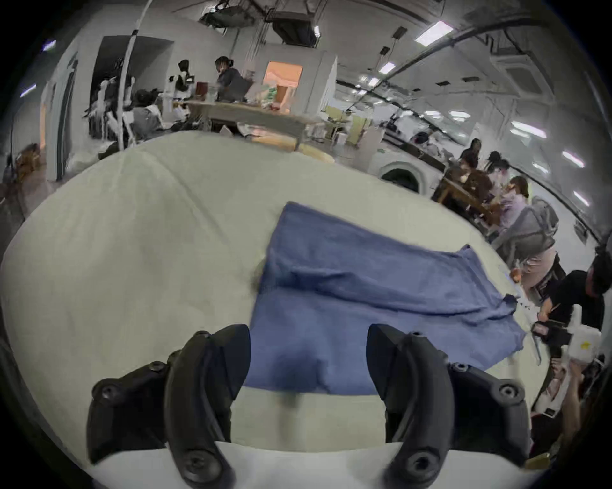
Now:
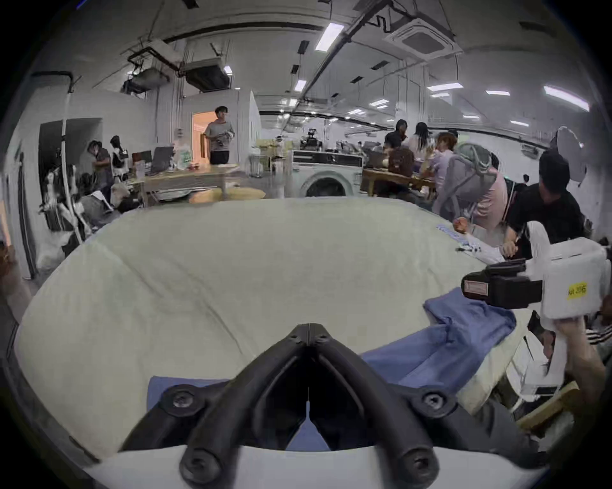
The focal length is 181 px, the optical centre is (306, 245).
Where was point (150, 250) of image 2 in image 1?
[222, 178]
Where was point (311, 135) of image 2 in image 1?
[392, 120]
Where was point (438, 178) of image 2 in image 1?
[505, 219]
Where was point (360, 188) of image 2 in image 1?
[433, 193]
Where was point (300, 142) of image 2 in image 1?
[377, 123]
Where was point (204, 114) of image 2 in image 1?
[281, 65]
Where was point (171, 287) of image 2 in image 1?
[267, 243]
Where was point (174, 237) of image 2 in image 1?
[256, 173]
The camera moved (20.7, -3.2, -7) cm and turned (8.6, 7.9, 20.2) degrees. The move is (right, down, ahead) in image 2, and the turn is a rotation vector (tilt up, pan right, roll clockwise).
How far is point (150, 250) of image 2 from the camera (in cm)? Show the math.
In image 1: (222, 178)
Lens distortion: too large to triangulate
Depth ≈ 42.6 cm
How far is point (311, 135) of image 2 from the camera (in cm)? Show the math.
In image 1: (392, 120)
Lens distortion: too large to triangulate
Depth ≈ 225.6 cm
